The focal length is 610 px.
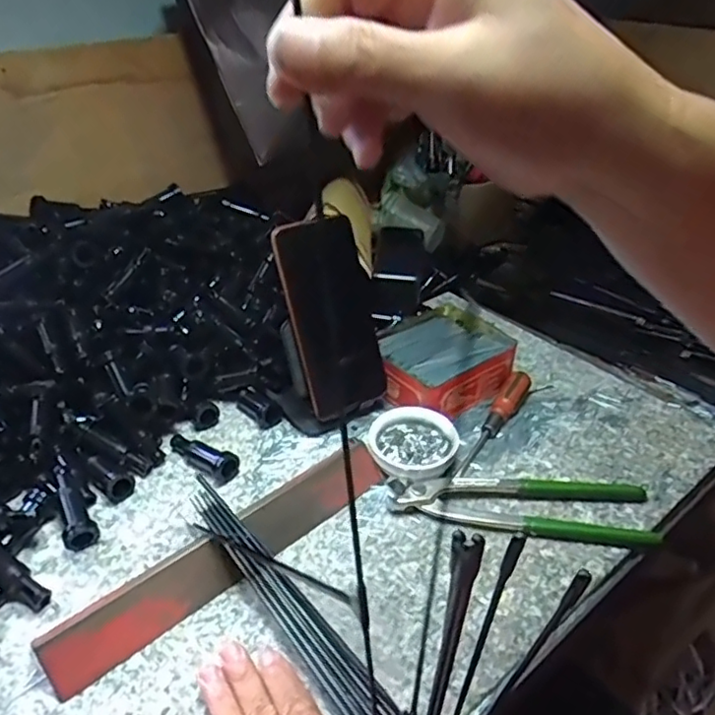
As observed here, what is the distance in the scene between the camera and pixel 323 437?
0.544 m

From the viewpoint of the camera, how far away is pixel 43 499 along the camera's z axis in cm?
46.8

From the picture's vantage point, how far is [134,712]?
1.159 ft

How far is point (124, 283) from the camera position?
23.19 inches

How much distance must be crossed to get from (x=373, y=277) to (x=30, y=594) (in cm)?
43.1

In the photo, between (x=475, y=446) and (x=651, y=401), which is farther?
(x=651, y=401)

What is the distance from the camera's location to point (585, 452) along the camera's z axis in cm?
53.8

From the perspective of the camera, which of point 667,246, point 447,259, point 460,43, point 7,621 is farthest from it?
point 447,259

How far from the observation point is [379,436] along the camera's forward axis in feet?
1.723

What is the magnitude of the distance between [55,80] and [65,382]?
32.1 centimetres

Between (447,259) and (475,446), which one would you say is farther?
(447,259)

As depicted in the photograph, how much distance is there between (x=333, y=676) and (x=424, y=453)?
20.4 centimetres

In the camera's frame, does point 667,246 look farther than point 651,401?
No

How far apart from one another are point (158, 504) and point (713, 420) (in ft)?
1.742

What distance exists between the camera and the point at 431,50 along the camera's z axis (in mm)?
178

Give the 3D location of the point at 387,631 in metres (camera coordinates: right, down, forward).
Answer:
(0.019, 0.176, 0.395)

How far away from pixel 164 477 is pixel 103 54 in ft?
1.483

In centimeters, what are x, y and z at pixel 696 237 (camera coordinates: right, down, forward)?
(12.7, -4.5, 22.9)

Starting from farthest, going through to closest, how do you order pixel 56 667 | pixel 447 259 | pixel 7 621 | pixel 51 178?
pixel 447 259
pixel 51 178
pixel 7 621
pixel 56 667

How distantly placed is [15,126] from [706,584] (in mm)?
1018

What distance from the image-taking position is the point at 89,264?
595 mm

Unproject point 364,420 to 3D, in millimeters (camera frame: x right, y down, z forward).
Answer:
(7, 58, 569)

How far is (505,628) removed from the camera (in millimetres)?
397
